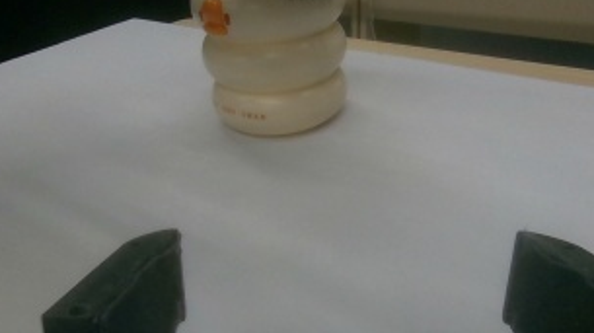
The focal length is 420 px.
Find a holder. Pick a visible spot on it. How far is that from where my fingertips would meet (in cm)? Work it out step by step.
Where the fingertips would meet: pixel (338, 248), depth ≈ 11.2 cm
Holder: pixel (277, 78), depth ≈ 27.7 cm
Forward = object depth - fingertip depth = 27.7 - 11.2 = 16.5 cm
Right of the fingertips ≈ -2.7 cm
Down from the fingertips ≈ -10.1 cm
Straight-line distance = √(forward² + right² + down²) = √(16.5² + (-2.7)² + (-10.1)²) = 19.5 cm
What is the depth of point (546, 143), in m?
0.280
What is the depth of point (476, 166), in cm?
26.4
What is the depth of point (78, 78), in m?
0.428
